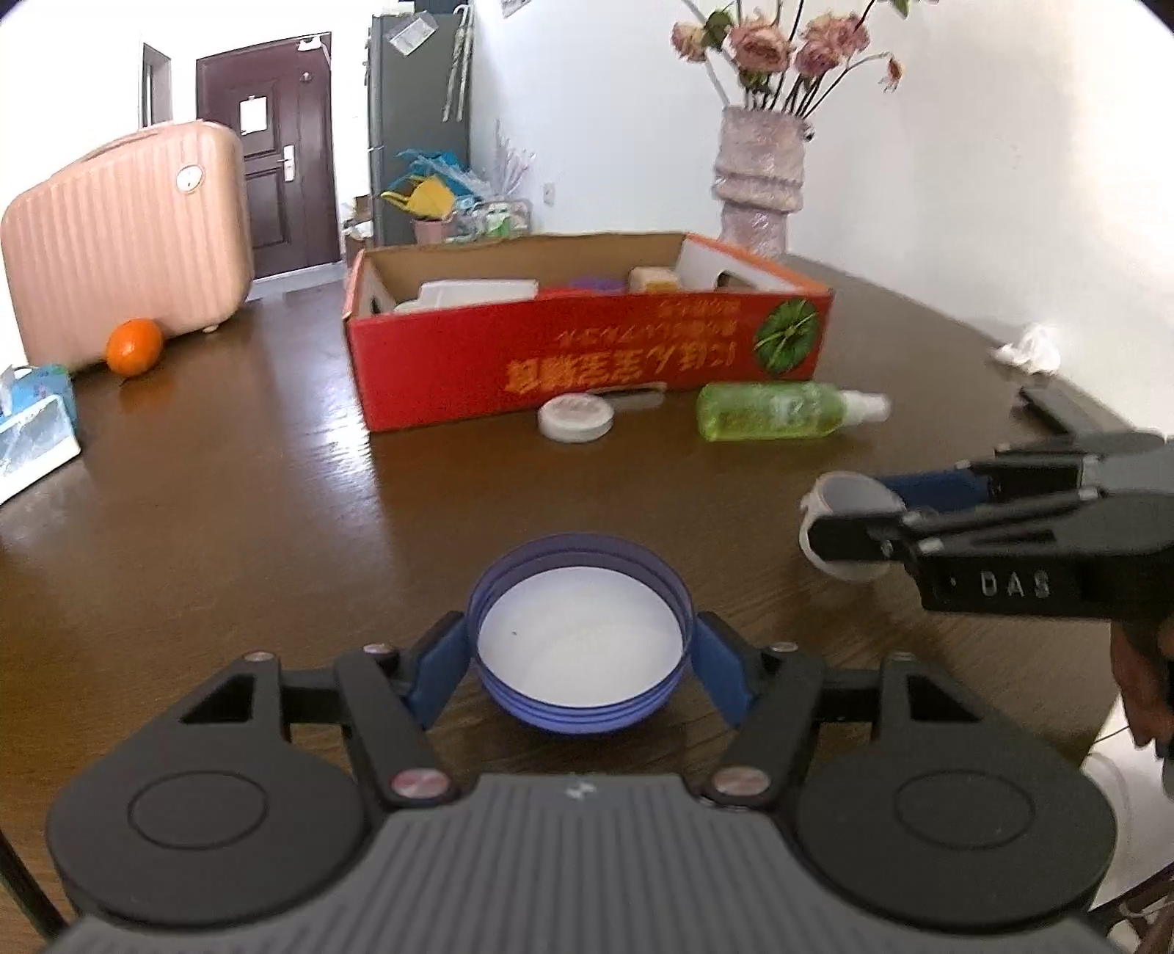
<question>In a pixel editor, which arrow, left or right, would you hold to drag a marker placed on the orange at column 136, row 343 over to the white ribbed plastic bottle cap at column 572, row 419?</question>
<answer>Right.</answer>
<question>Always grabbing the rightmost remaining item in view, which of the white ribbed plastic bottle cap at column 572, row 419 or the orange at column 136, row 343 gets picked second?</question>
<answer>The orange.</answer>
